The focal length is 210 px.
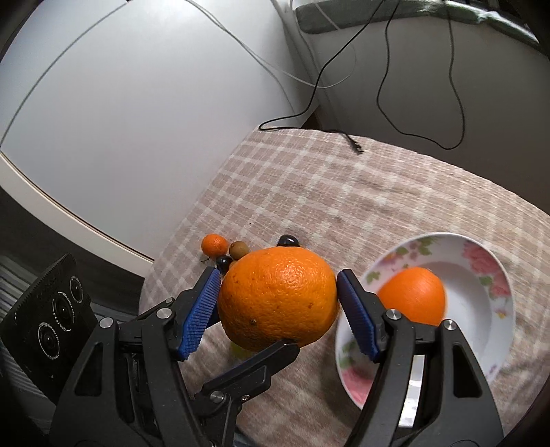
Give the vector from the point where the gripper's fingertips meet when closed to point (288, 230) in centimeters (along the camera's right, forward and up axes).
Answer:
(1.5, 13.7, 2.1)

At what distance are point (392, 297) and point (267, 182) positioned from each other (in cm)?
24.4

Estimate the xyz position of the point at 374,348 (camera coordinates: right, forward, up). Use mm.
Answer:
(36, 61, -48)

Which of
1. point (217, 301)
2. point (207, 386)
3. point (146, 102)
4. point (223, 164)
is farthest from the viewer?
point (223, 164)

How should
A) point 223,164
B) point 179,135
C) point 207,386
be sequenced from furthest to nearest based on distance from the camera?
1. point 223,164
2. point 179,135
3. point 207,386

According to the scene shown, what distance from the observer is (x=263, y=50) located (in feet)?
1.24

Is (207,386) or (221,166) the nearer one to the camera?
(207,386)

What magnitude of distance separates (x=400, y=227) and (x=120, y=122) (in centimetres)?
42.0

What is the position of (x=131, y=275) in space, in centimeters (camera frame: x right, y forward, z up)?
(-28.6, 33.8, -11.5)

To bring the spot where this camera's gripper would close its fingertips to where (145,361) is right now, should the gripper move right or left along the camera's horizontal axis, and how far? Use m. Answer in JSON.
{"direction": "left", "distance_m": 0.043}

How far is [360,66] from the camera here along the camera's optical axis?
0.38 meters

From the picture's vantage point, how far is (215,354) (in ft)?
0.71

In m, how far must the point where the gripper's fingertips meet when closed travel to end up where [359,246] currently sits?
0.12

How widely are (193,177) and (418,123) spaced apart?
1.785ft

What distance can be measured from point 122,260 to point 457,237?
48.8 centimetres

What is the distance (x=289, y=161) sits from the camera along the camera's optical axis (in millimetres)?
325

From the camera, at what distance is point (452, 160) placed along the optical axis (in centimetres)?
41.1

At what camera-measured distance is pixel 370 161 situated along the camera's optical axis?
0.26m

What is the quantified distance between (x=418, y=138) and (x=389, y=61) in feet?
0.73

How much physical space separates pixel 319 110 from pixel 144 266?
634 millimetres

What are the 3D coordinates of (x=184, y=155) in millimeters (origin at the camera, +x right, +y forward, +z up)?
(-171, 356, 114)

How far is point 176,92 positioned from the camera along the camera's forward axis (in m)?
0.29

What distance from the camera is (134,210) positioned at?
317 millimetres

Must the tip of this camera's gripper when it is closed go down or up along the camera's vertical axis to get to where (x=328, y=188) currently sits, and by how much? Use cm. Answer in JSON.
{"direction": "up", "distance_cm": 7.4}

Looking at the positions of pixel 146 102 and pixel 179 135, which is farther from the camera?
pixel 179 135

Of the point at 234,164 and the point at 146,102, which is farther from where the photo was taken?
the point at 234,164

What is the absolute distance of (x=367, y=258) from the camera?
20.6cm
